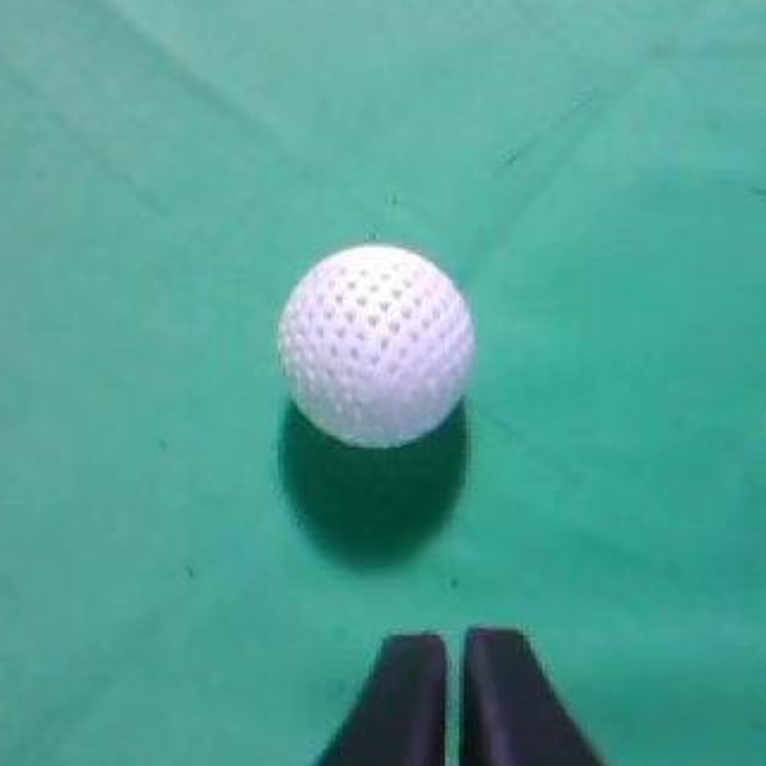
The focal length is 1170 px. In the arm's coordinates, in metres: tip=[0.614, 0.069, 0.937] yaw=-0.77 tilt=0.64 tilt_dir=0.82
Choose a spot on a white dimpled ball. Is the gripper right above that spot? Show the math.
White dimpled ball: pixel (374, 338)
Going straight down, the gripper lands at: (464, 732)
Error right in the picture ≈ -0.017 m
Error up in the picture ≈ 0.072 m
Picture right, in the arm's axes = (cos(yaw), sin(yaw)) = (cos(-0.77), sin(-0.77)) = (0.718, -0.696)
Picture up, in the arm's axes = (-sin(yaw), cos(yaw)) = (0.696, 0.718)
Move = error right × picture right + error up × picture up = -0.017 × (0.718, -0.696) + 0.072 × (0.696, 0.718) = (0.038, 0.064) m
New position = tip + move = (0.614, 0.069) + (0.038, 0.064) = (0.652, 0.133) m
Distance to move = √(0.038² + 0.064²) = 0.074 m
Lined up (within 0.02 m)? 0.074 ≥ 0.02, so no
